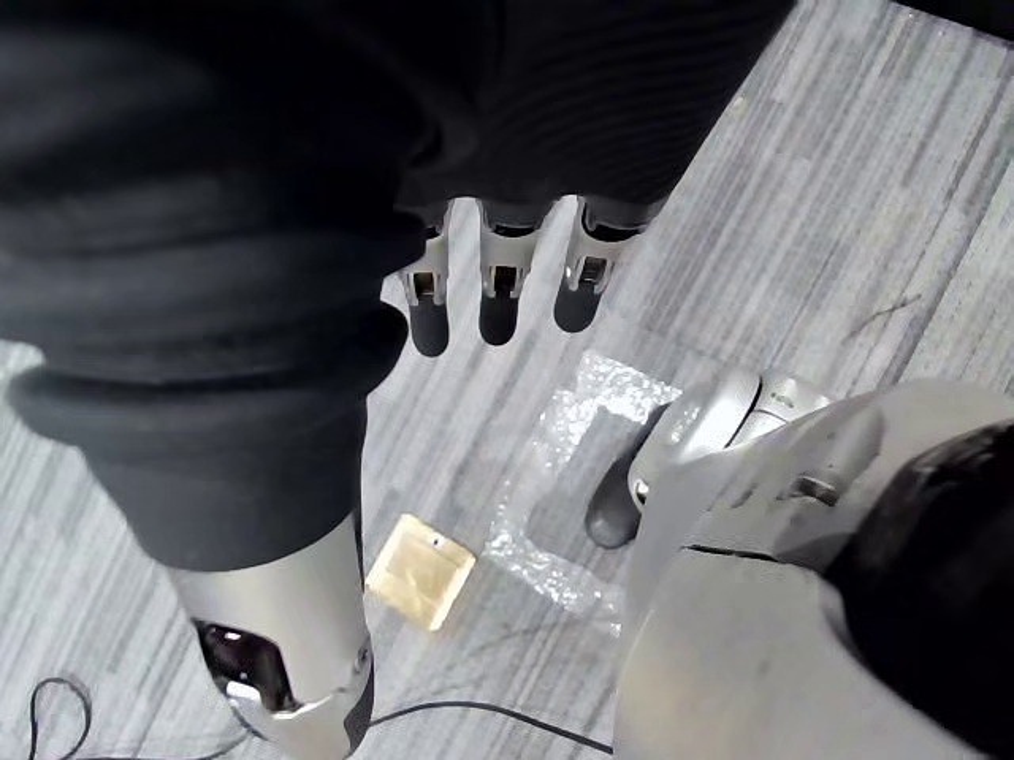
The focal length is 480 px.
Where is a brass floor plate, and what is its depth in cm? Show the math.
Position in the image: (420, 570)
Edge pixels: (382, 551), (457, 595)
Size in pixels = sqrt((457 - 382)^2 + (595 - 551)^2) = 87 px
Actual size ≈ 10.5 cm
Depth = focal length * actual size / size in pixels = 480 * 10.5 / 87 = 57.9 cm
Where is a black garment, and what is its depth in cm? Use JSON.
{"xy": [213, 159], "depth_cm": 3.7}
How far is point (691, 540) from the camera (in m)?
0.176
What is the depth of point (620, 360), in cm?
59.1
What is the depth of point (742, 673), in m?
0.105
